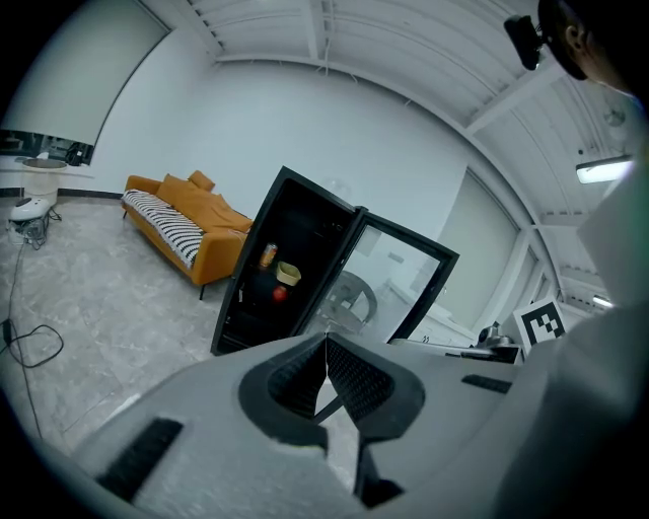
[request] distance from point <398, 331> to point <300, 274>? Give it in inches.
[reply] Roughly 20.6 inches.
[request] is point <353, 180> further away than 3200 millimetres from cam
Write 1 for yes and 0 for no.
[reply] 0
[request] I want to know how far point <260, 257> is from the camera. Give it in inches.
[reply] Roughly 28.6 inches.
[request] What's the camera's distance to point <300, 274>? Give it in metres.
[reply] Roughly 0.785 metres.
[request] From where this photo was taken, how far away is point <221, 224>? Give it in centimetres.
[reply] Roughly 119.9 centimetres.
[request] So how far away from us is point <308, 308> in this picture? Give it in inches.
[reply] Roughly 24.1 inches.
